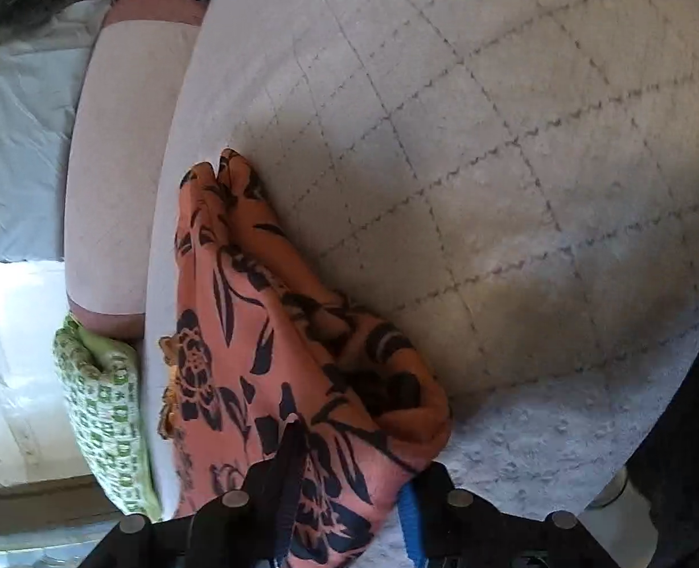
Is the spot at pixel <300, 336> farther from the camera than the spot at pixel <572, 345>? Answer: Yes
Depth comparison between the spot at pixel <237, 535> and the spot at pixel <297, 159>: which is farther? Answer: The spot at pixel <297, 159>
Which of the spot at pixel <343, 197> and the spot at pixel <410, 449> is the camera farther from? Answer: The spot at pixel <343, 197>
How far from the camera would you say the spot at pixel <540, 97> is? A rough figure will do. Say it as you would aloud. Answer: Eight centimetres
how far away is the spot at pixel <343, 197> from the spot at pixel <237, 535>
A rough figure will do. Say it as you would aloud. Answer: Twelve centimetres
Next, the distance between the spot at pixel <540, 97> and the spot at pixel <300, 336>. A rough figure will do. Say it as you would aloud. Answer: Eleven centimetres
